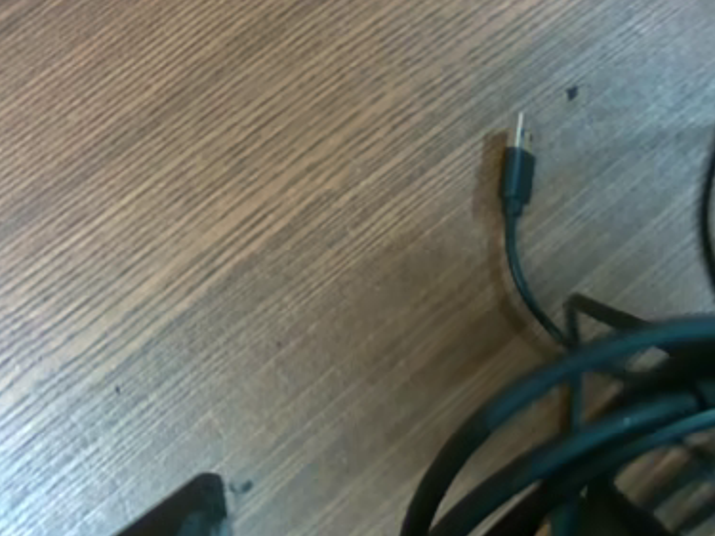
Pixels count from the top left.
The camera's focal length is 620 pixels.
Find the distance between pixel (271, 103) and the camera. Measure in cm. 21.3 centimetres
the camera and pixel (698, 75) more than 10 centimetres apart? Yes
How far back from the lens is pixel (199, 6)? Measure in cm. 21.5 centimetres
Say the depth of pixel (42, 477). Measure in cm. 19.7 centimetres
